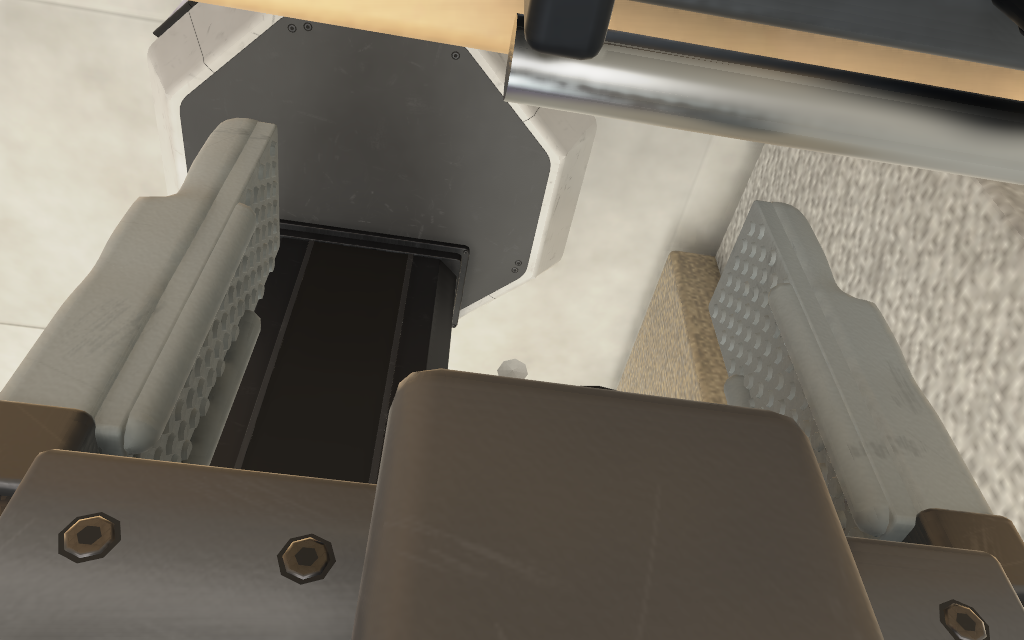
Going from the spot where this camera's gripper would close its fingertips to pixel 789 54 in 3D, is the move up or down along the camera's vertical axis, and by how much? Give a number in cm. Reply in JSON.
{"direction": "up", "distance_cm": 4.9}

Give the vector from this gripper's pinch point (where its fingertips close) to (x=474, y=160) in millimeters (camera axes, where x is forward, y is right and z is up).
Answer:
(696, -41, 154)

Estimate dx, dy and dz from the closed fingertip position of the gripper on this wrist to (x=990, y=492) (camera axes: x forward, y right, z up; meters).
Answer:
(0.406, 0.343, -0.143)

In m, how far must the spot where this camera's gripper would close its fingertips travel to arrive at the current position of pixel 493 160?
0.713

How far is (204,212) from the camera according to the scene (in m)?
0.117

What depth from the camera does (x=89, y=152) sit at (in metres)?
1.137

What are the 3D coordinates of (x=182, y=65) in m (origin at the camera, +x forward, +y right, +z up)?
(0.803, -0.337, 0.260)

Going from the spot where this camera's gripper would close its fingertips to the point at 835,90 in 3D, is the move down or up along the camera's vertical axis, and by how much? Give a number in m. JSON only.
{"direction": "up", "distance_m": 0.024}

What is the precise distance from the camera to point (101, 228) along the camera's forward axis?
122.9 centimetres

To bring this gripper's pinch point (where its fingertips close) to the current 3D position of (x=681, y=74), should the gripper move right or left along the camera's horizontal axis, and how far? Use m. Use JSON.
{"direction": "right", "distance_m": 0.031}

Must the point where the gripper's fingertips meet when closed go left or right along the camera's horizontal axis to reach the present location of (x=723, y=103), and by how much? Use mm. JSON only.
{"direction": "right", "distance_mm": 40}

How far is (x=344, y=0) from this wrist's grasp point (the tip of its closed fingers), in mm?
81

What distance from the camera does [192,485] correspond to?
0.232 feet

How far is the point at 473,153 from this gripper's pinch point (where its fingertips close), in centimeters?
71.0

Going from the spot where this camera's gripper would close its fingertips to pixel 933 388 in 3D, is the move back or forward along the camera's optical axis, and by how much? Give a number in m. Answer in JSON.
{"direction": "forward", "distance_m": 0.483}

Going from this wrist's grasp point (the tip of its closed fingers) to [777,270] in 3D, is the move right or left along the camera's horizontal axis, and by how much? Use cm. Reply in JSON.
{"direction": "right", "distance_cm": 4.7}

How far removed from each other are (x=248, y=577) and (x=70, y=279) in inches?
56.17

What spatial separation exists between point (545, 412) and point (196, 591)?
3.3 centimetres

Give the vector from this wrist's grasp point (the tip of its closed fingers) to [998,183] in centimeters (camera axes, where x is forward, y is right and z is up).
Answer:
(45.6, 38.0, 8.7)

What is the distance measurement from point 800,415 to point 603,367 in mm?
1313
